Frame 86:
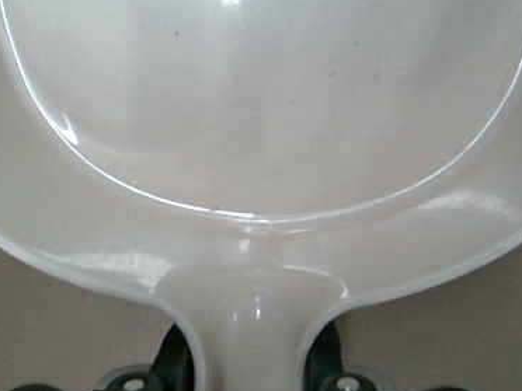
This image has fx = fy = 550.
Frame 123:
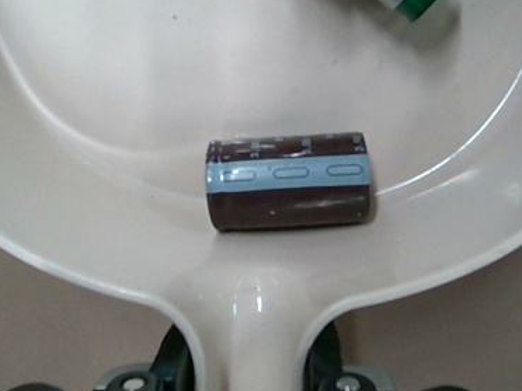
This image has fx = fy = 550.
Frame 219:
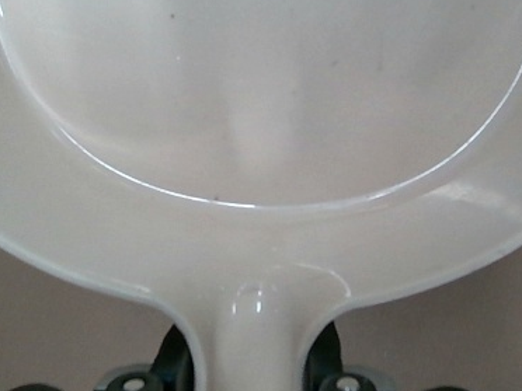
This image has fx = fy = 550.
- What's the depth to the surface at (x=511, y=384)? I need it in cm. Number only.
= 28.0
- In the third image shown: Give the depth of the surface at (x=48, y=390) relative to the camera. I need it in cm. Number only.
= 11.9
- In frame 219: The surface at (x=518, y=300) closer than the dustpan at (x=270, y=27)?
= no
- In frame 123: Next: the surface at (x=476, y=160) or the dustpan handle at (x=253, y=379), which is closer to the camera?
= dustpan handle at (x=253, y=379)
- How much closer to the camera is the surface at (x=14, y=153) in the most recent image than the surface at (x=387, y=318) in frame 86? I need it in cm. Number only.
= 3.9
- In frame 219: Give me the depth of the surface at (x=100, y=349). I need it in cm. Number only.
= 28.5
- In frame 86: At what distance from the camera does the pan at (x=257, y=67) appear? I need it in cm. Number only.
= 19.2
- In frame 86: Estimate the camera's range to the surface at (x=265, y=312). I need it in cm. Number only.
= 14.6
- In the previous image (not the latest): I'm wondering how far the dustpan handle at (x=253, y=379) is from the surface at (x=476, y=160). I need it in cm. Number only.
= 10.3
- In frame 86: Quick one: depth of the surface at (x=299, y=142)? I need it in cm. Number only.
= 19.4
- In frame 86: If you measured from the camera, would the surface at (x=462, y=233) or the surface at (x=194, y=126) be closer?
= surface at (x=462, y=233)
